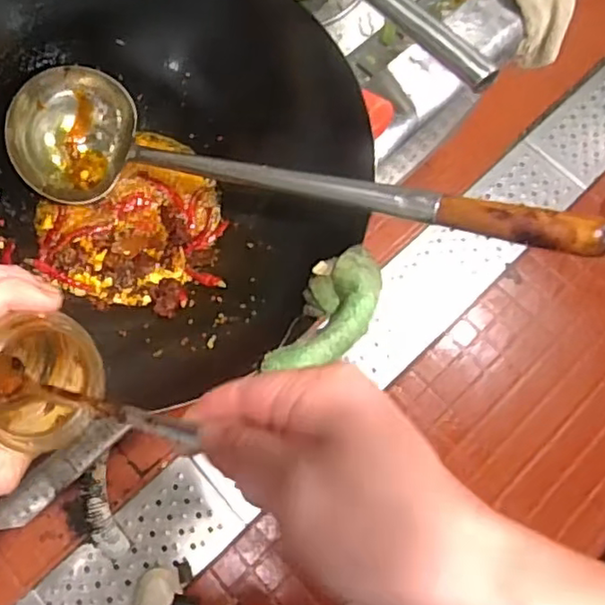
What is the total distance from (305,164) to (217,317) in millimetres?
171

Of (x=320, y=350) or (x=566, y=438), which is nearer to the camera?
(x=320, y=350)

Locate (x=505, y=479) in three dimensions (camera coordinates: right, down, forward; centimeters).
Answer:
(41.9, 36.6, 148.2)

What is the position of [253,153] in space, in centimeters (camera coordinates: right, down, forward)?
(-5.0, -15.0, 62.9)

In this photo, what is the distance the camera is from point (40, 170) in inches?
22.77

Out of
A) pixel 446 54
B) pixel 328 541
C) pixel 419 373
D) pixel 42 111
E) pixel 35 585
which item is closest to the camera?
pixel 328 541

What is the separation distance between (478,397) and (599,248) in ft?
3.77

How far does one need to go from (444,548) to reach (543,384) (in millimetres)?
1508

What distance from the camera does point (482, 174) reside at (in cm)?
176.6

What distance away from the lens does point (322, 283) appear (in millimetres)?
482

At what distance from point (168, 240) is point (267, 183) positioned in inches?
4.85

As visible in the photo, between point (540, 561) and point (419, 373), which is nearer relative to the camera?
point (540, 561)

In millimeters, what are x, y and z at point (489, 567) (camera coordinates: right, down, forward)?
(55, 80, 215)

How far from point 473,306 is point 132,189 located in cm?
119.8

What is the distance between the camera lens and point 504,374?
1592mm

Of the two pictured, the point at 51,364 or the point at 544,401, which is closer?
the point at 51,364

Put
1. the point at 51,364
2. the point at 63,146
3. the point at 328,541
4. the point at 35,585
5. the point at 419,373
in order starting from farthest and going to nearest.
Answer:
the point at 419,373 → the point at 35,585 → the point at 63,146 → the point at 51,364 → the point at 328,541

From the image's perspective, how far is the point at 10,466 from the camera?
0.29m

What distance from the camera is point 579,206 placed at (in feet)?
6.07

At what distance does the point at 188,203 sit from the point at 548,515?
1.20m

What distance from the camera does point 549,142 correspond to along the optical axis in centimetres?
181.0

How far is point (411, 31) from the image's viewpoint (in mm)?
716

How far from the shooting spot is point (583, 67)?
1.99 m
